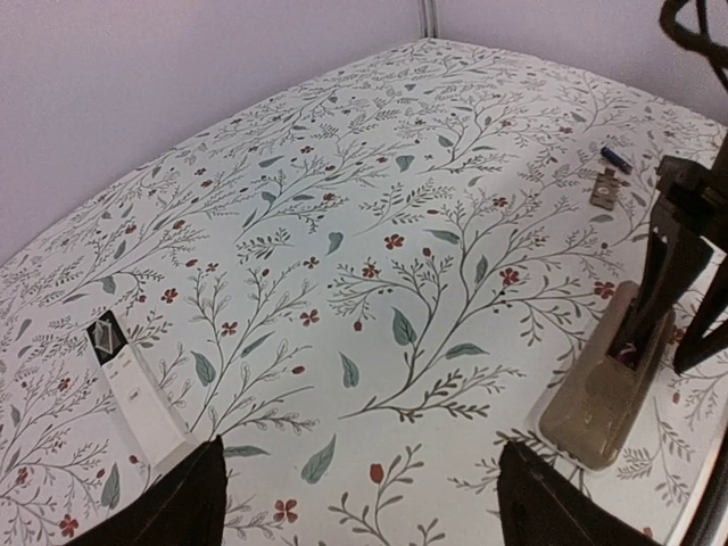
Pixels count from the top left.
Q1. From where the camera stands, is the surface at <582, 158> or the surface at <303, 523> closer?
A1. surface at <303, 523>

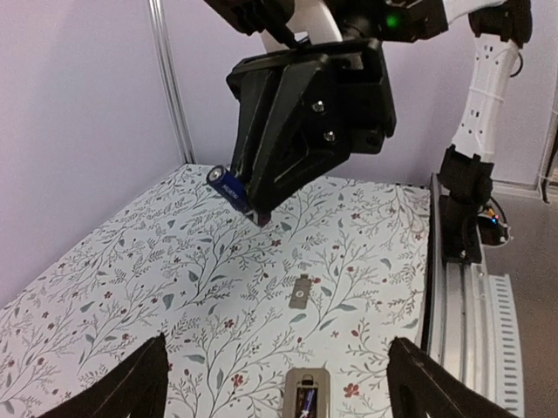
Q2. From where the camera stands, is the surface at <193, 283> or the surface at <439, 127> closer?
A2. surface at <193, 283>

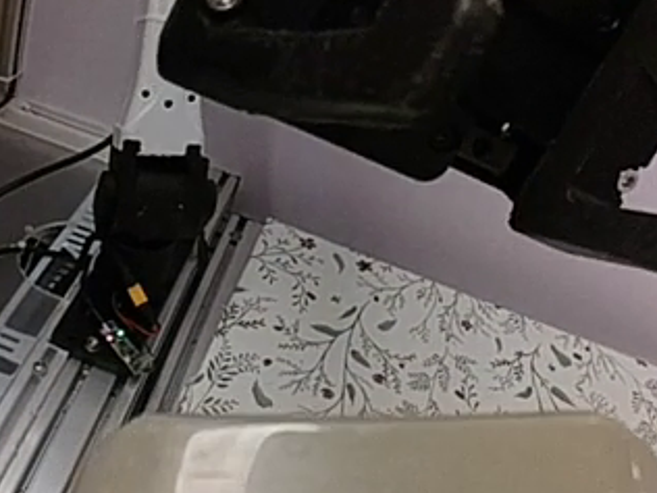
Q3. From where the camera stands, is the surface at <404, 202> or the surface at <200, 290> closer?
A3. surface at <200, 290>

